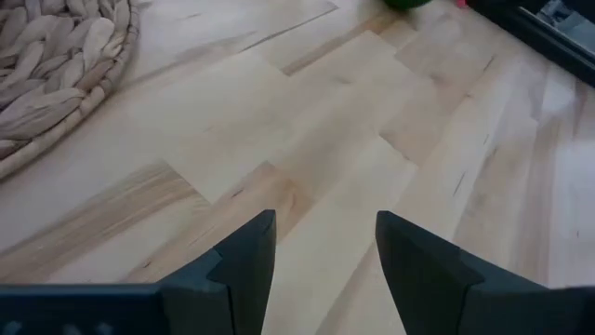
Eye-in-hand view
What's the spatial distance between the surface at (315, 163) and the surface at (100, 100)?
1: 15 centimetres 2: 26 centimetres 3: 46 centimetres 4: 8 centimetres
1
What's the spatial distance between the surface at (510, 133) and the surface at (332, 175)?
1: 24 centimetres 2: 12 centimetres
1
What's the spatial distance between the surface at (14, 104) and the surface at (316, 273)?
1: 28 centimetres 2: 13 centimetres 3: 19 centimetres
3
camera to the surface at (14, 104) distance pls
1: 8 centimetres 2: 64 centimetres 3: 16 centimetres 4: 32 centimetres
3
